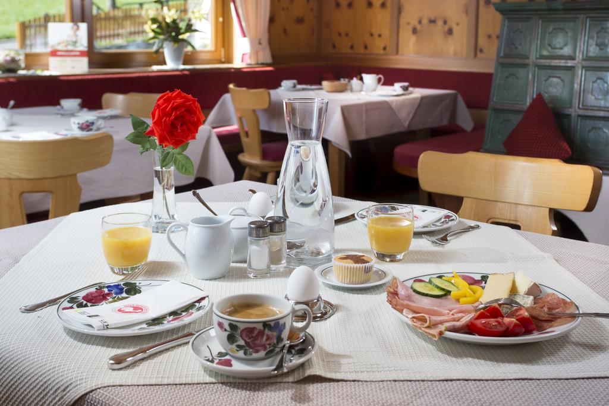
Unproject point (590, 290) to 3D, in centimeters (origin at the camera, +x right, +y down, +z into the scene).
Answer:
(44, 14, 102)

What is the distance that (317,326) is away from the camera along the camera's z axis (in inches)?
34.7

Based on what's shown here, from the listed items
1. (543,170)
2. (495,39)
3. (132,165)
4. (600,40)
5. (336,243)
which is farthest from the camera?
(495,39)

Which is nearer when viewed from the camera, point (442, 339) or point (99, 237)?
point (442, 339)

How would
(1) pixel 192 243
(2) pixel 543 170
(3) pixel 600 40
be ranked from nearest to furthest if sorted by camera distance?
1. (1) pixel 192 243
2. (2) pixel 543 170
3. (3) pixel 600 40

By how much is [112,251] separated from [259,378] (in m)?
0.44

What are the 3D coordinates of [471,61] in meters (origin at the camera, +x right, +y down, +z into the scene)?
(1.37, -1.16, 5.39)

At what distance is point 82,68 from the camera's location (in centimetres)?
448

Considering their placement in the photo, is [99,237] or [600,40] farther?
[600,40]

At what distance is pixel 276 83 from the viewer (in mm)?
5539

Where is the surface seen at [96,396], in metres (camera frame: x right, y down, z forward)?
(-0.23, 0.21, 0.71)

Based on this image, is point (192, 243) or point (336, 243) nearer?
point (192, 243)

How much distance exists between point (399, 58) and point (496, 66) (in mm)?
2299

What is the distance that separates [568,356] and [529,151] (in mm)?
2682

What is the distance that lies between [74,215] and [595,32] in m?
2.78

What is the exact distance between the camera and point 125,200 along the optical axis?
2705 millimetres

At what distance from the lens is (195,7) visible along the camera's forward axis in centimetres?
550

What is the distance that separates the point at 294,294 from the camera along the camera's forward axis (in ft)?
3.03

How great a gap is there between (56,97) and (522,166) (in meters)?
3.34

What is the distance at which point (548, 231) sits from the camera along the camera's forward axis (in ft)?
5.34

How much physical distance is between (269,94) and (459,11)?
2362 millimetres

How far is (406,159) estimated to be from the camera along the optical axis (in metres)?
3.88

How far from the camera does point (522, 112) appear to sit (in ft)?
11.8
